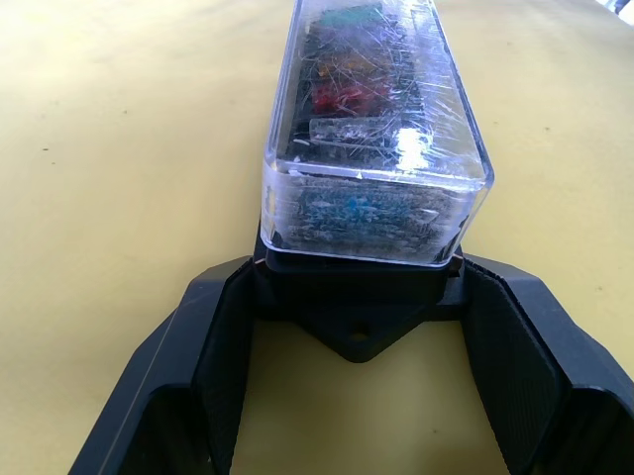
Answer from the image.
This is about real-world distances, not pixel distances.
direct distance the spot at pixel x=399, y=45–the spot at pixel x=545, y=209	0.071 meters
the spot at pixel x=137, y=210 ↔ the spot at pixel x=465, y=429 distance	0.107 meters
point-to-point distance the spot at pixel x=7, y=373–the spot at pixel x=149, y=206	0.055 meters
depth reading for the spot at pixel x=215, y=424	0.064 meters
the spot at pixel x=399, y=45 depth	0.101 meters
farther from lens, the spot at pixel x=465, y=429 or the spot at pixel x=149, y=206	the spot at pixel x=149, y=206
